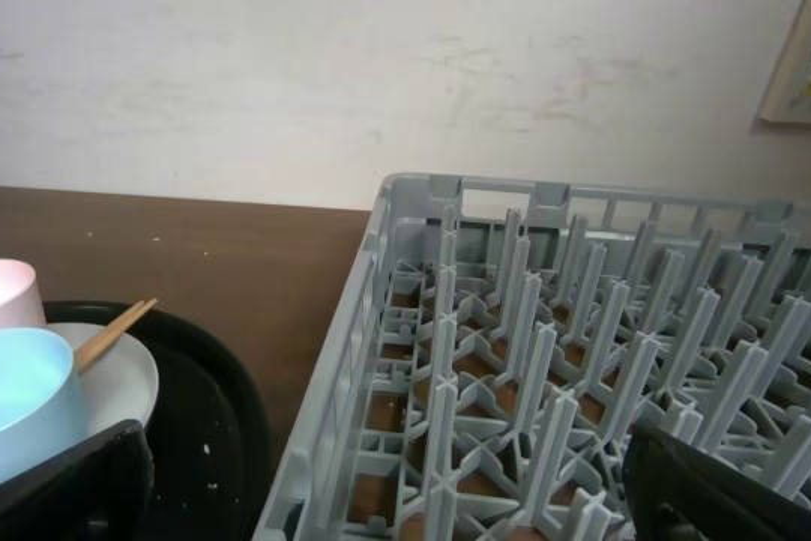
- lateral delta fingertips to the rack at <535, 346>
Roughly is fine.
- It comes to 0.08 m to the right.
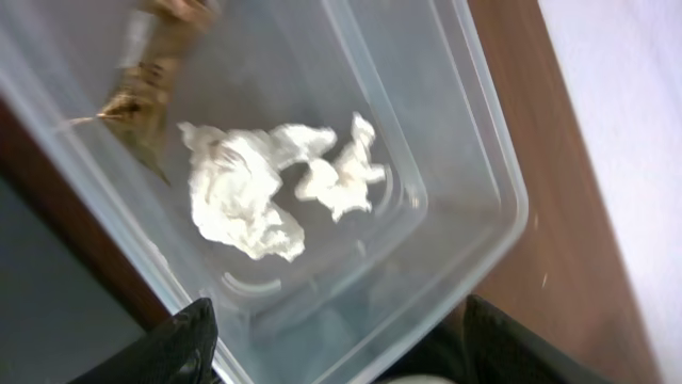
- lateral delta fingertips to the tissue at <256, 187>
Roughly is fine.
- It comes to 0.05 m to the left.
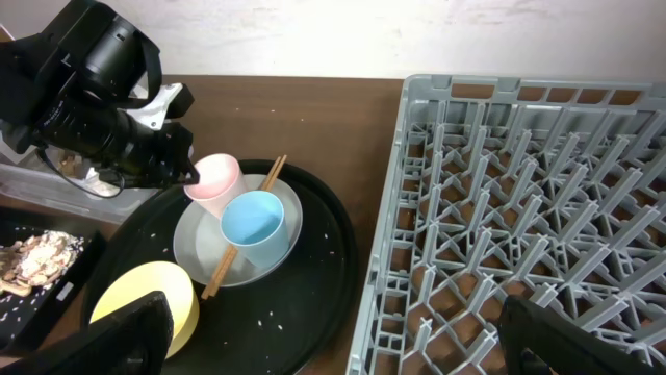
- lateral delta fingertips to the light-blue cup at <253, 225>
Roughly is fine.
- It comes to 0.10 m to the left.
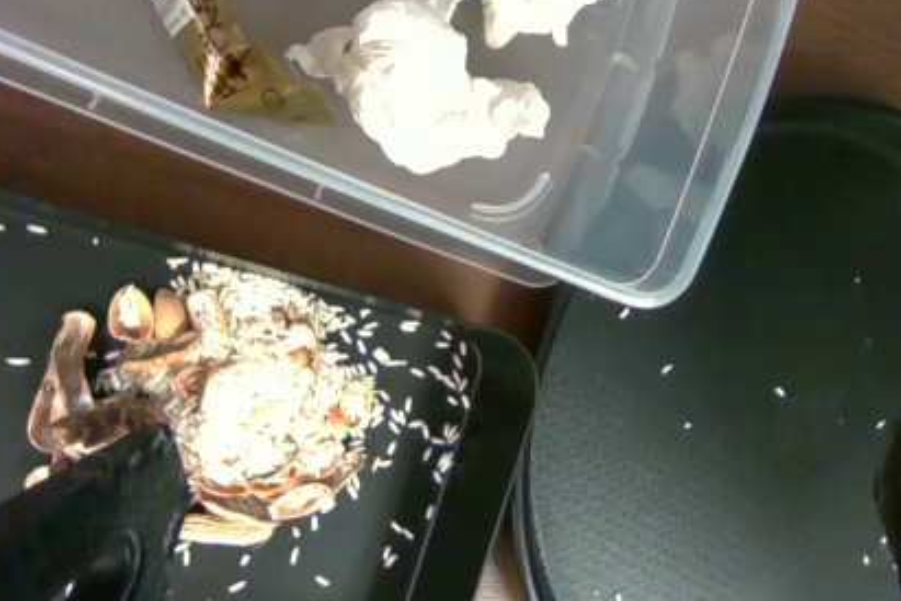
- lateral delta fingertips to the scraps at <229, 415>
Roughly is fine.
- It comes to 0.11 m to the left.
